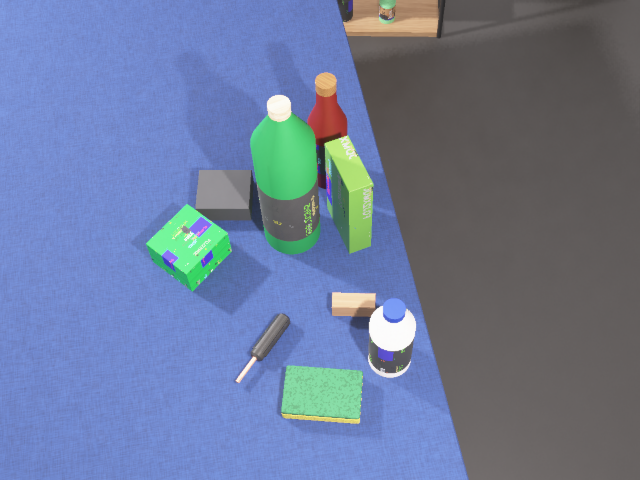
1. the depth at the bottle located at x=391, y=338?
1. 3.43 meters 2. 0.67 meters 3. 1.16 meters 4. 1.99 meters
3
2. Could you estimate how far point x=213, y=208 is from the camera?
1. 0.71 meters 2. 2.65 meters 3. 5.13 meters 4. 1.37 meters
4
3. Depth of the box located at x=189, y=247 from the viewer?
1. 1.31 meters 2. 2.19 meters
1
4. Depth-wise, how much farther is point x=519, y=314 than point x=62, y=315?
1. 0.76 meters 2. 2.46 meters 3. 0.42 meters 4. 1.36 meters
1
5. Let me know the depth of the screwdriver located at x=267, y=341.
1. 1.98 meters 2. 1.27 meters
2
